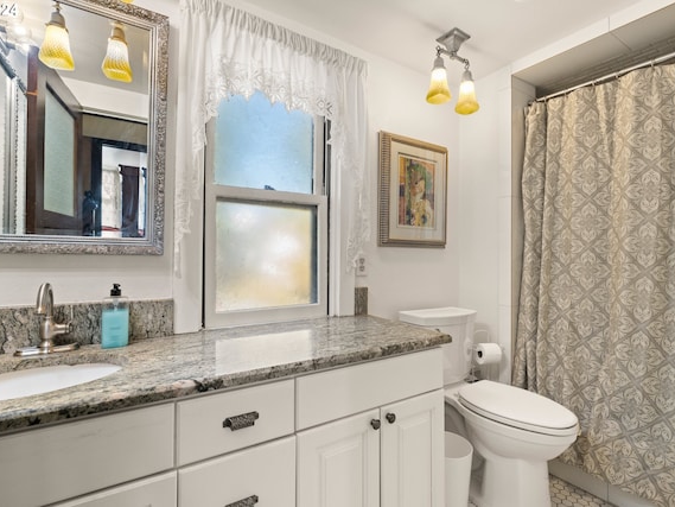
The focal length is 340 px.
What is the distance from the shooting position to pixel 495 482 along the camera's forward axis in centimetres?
155

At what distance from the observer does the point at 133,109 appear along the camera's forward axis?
128 cm

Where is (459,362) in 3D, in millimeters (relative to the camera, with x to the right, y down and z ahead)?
(667, 594, 1841)

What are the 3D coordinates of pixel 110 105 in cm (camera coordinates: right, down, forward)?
(-81, -53, 124)

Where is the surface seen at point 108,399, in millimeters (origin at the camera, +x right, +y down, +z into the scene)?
(-491, 313, 741)

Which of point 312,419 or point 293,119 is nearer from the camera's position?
point 312,419

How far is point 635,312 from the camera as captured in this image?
154 centimetres

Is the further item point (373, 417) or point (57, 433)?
point (373, 417)

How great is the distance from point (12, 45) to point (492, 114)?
2.24 meters

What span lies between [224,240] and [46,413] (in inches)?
35.4

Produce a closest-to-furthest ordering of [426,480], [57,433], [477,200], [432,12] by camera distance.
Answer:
1. [57,433]
2. [426,480]
3. [432,12]
4. [477,200]

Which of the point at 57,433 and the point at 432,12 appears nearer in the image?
the point at 57,433

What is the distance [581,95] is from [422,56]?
864 mm

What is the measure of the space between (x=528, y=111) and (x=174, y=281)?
6.97ft

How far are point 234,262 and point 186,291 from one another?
9.5 inches

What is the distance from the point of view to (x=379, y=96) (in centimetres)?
190

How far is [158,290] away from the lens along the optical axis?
1.33 m

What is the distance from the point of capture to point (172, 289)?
1347 millimetres

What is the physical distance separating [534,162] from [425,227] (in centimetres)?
72

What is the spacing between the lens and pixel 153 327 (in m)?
1.29

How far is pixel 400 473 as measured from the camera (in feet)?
4.00

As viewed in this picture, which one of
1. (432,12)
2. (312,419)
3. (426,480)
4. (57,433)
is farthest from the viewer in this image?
(432,12)

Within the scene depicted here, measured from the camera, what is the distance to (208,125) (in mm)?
1454
